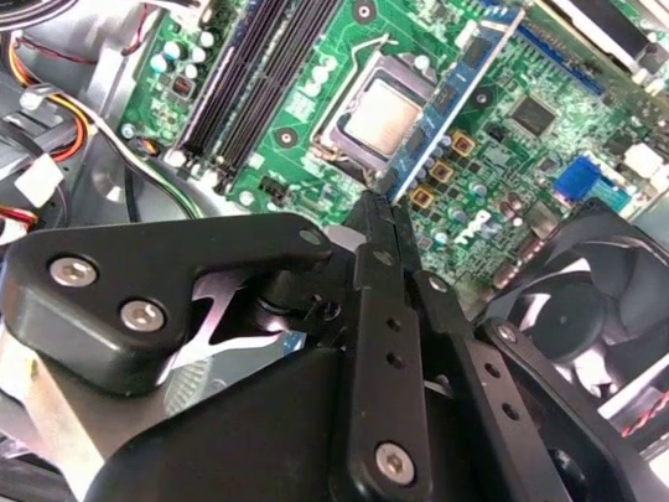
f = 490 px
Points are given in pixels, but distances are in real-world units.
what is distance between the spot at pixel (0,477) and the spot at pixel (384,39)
That's roughly 25.3cm.
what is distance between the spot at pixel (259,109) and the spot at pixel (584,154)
That's roughly 18.1cm.
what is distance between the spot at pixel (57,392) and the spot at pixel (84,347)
That's roughly 0.8cm.
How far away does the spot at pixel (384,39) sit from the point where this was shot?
Roughly 24.3cm from the viewpoint.
